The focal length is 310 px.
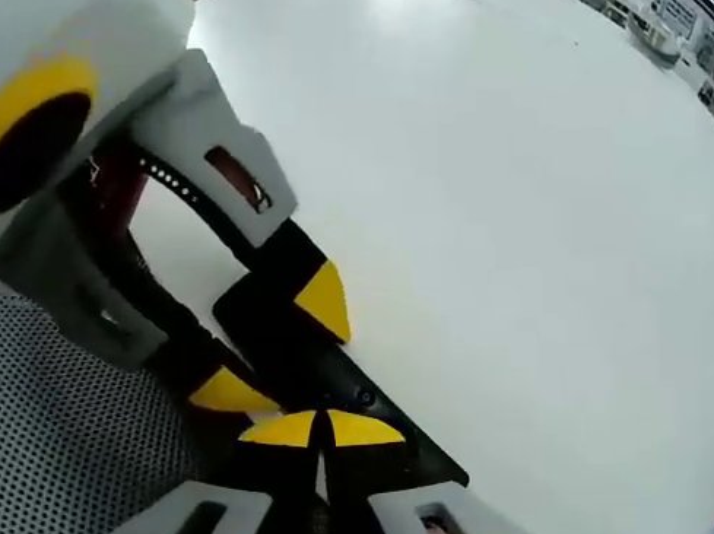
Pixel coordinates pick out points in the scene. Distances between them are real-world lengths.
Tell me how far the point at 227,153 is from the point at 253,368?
0.390 ft

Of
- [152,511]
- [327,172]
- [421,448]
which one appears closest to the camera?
[152,511]

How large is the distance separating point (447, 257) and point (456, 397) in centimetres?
8.4

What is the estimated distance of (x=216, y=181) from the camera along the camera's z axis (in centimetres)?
8.9

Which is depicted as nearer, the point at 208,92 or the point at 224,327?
the point at 208,92

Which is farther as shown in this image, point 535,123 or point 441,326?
point 535,123

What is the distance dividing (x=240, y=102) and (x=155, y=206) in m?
0.12

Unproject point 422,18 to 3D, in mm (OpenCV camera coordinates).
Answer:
(99, -331, 305)

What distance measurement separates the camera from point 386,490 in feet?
0.21

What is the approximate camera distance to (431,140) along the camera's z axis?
0.719 feet

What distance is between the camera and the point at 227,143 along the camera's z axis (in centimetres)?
8.6

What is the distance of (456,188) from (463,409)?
14.3 cm

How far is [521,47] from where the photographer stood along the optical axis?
0.28 metres

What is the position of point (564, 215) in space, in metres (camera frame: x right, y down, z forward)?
(0.161, -0.040, 0.196)

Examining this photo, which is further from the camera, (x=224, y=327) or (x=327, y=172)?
(x=327, y=172)

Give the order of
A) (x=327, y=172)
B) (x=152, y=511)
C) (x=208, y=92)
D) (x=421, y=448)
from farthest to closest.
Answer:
1. (x=327, y=172)
2. (x=421, y=448)
3. (x=208, y=92)
4. (x=152, y=511)

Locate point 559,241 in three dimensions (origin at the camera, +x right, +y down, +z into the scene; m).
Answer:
(0.149, -0.019, 0.189)

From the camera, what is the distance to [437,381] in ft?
0.52

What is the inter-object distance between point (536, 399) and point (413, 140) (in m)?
0.20

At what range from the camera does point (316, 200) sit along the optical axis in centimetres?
20.0

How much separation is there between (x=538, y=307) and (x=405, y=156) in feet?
0.46

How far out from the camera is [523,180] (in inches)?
8.14

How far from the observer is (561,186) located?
20.6cm
